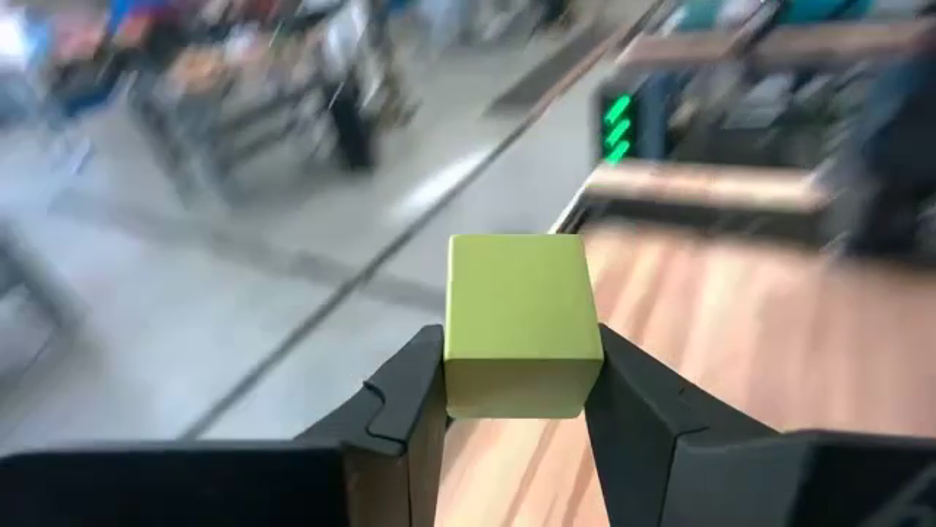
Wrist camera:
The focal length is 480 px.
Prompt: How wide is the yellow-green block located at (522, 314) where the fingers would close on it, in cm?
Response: ~3.0cm

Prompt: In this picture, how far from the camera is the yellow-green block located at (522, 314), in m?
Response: ~0.093m

